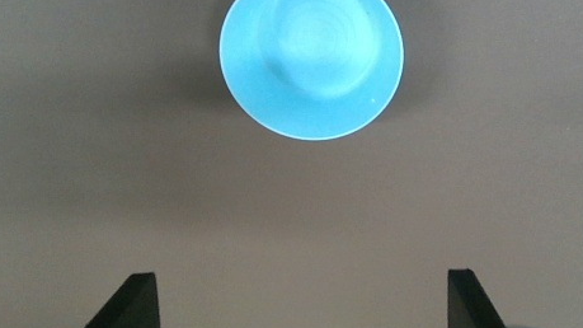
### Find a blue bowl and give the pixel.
(311, 51)

